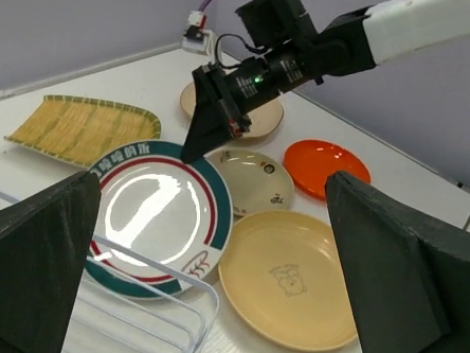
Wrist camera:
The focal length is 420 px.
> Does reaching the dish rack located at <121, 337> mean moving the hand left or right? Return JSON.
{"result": "left"}
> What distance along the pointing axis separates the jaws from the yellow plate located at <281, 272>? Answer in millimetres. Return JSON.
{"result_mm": 109}
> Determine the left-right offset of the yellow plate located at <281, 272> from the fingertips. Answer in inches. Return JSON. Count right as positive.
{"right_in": 2.9}
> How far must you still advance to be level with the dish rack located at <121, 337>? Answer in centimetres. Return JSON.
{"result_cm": 2.1}
